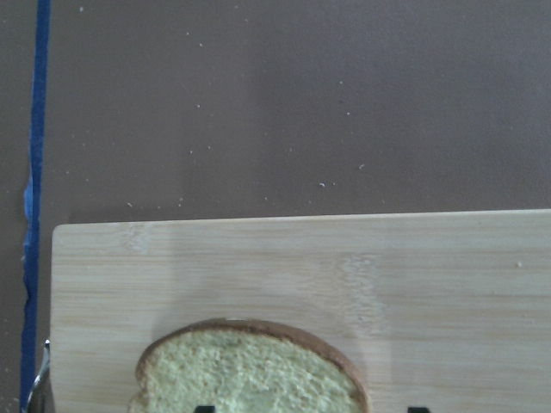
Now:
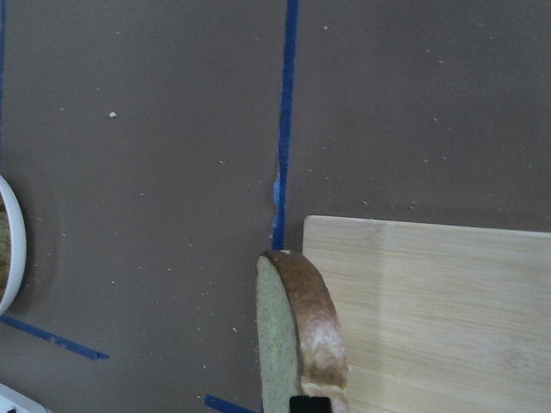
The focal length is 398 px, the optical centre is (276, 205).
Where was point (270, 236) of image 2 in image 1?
[23, 257]
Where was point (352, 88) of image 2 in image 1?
[111, 75]
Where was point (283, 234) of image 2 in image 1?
[38, 253]
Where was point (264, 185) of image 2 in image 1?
[14, 194]
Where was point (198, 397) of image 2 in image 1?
out of view
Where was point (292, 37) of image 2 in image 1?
[45, 21]
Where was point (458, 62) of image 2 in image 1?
[215, 45]
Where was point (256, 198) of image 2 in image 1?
[4, 211]
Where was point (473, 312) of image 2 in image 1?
[239, 316]
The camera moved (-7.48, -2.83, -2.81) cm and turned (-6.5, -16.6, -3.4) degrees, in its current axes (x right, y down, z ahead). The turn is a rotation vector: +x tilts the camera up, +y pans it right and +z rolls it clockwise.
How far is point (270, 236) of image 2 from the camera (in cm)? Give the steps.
In image 1: (23, 257)
Lens distortion: small
Corrected for the turn = (23, 257) rotated by (6.5, 16.6, 3.4) degrees = (163, 198)
Parallax in x = 163 - 270 = -107 px
Pixels from centre = 163 - 276 = -113 px
Depth = (focal length × move right - pixels from centre × move ahead) / parallax = (398 × (-7.48) - (-113) × (-2.81)) / (-107) = (-2977.04 - 317.53) / (-107) = -3294.57 / (-107) = 30.8 cm
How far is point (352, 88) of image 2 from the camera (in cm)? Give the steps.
In image 1: (111, 75)
Lens distortion: small
Corrected for the turn = (111, 75) rotated by (6.5, 16.6, 3.4) degrees = (239, 28)
Parallax in x = 239 - 352 = -113 px
Pixels from centre = 239 - 276 = -37 px
Depth = (focal length × move right - pixels from centre × move ahead) / parallax = (398 × (-7.48) - (-37) × (-2.81)) / (-113) = (-2977.04 - 103.97) / (-113) = -3081.01 / (-113) = 27.3 cm
